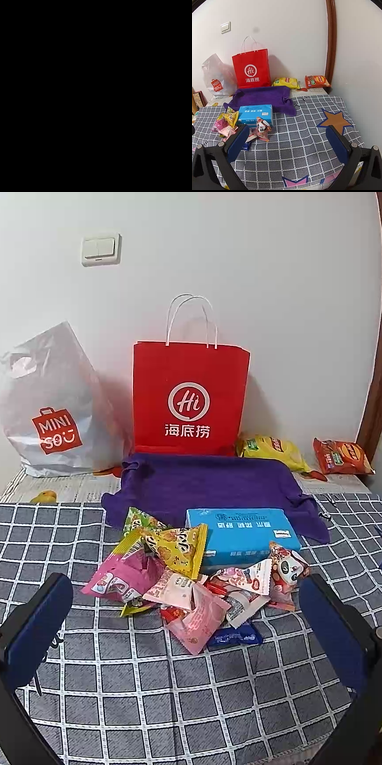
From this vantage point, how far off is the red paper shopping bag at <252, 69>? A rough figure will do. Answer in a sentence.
The distance from the camera to the red paper shopping bag at <252, 69> comes out to 518mm.

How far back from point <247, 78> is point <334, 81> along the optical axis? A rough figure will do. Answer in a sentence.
How much farther point <334, 81> is than point <247, 78> from the camera: 100mm.

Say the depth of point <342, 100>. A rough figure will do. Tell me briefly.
The camera depth at point <342, 100> is 517mm.

